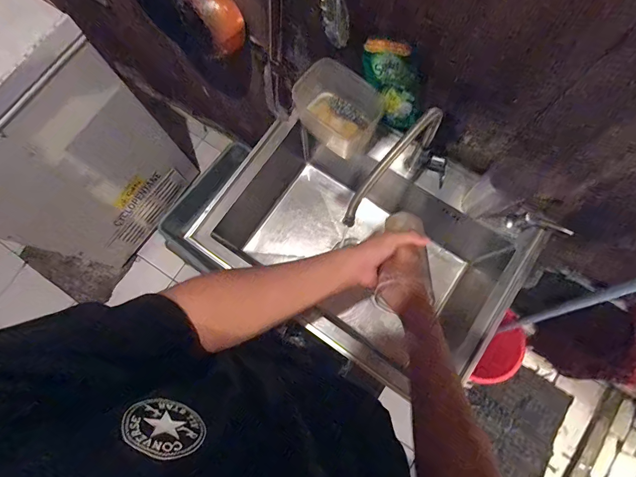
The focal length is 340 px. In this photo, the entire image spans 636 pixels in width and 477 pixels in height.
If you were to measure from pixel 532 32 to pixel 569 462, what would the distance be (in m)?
1.425

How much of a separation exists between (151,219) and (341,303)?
3.024 feet

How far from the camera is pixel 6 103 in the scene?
69.3cm

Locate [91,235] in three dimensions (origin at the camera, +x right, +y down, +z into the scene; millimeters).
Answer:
(-798, -11, 1185)

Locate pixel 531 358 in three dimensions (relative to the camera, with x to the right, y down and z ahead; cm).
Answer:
(79.9, 45.0, 130.9)

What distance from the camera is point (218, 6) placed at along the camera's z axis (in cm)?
70.5

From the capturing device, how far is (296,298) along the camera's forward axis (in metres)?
0.433

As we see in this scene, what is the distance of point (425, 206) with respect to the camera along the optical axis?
869 mm

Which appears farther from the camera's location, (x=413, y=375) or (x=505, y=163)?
(x=505, y=163)

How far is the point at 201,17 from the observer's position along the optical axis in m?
0.698

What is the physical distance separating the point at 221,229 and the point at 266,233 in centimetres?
13.5

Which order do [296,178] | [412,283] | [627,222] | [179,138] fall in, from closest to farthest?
1. [412,283]
2. [627,222]
3. [296,178]
4. [179,138]

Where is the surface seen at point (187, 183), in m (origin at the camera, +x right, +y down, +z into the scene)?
(-0.540, -0.224, 1.396)

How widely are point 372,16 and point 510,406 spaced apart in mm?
1367

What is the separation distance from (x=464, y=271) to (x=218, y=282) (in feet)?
2.260

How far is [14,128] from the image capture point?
0.730m

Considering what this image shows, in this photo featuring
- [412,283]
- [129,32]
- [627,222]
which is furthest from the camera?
[129,32]

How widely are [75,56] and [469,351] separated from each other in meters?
1.054

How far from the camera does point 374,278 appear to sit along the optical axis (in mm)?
496

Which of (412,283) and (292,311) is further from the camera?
(412,283)

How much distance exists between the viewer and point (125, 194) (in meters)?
1.164

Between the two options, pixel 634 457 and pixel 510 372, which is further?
pixel 634 457

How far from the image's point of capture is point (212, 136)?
4.971ft
